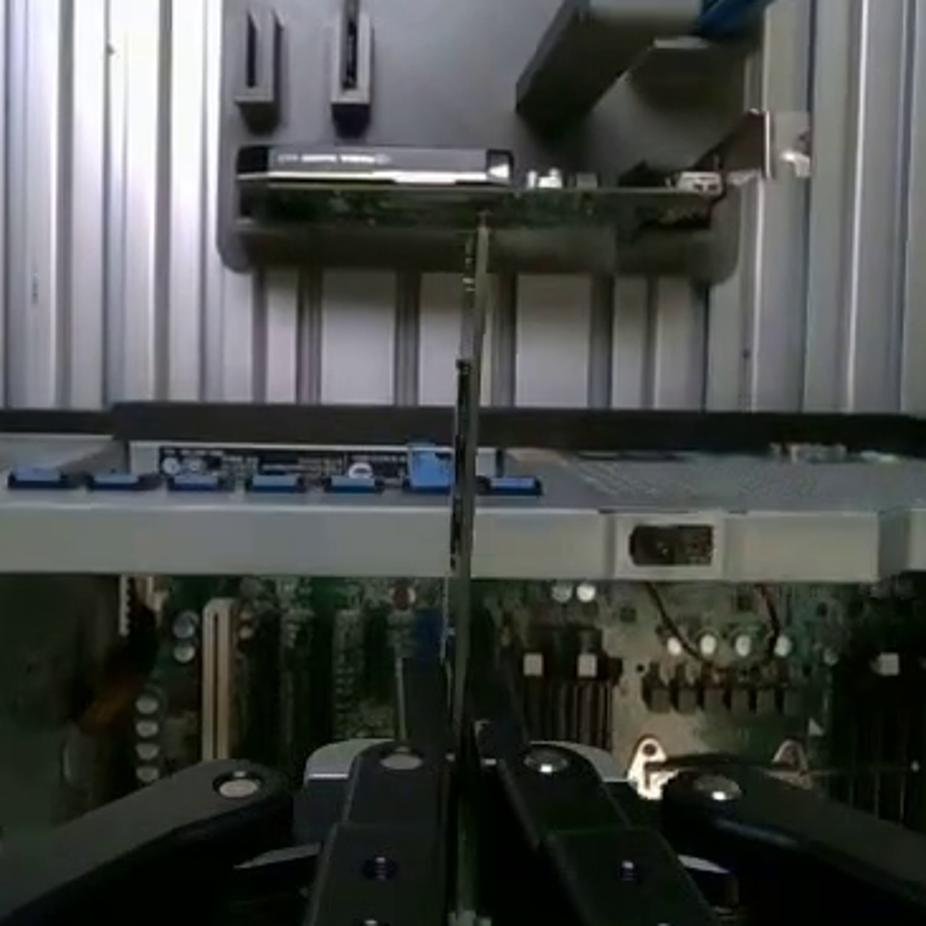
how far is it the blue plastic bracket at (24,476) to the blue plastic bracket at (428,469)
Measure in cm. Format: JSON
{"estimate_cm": 10.7}
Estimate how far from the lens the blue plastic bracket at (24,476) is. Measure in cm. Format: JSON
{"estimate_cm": 25.9}
